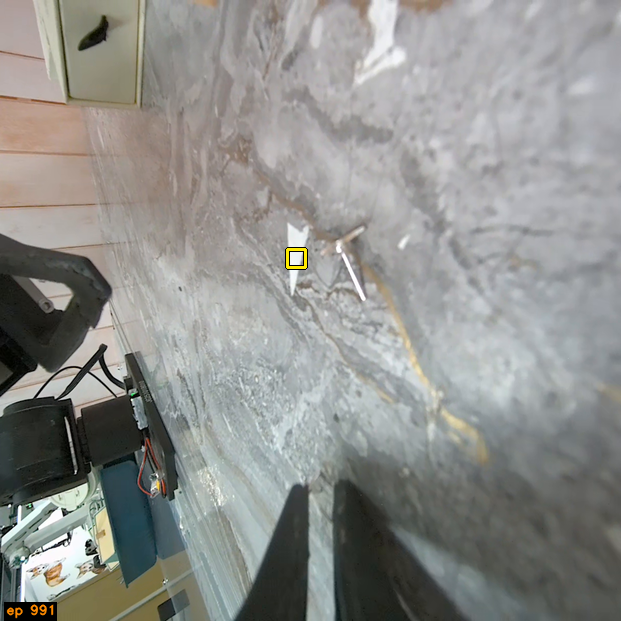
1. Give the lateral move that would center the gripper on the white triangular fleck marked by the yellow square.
left by 0.9 cm
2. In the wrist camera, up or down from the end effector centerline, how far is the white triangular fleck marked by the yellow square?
up by 5.6 cm
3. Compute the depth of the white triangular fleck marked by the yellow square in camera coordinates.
approximately 9.6 cm
